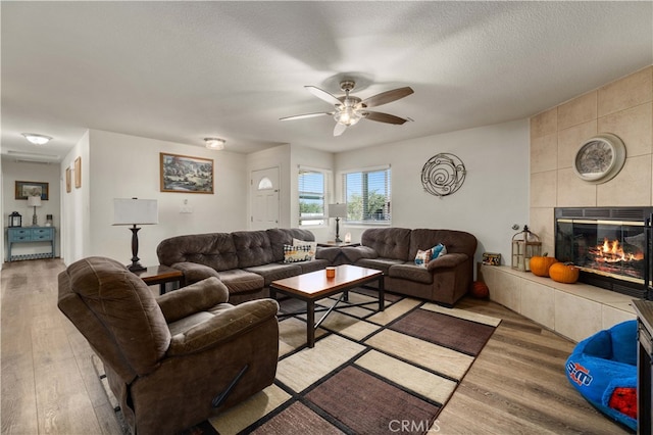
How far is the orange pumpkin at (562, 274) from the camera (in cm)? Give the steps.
Edge pixels: (548, 270), (579, 275)
Physical size: about 32.9 cm
Size in the image = sqrt((579 - 548)^2 + (275 - 270)^2) = 31 px
Focal length: about 280 px
Depth = focal length * physical size / size in the image = 280 * 32.9 / 31 = 297.2 cm
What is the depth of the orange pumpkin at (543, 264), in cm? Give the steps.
Edge pixels: (529, 261), (557, 261)
Physical size: about 32.3 cm
Size in the image = 557 - 529 = 28 px
Depth = focal length * physical size / size in the image = 280 * 32.3 / 28 = 323.0 cm
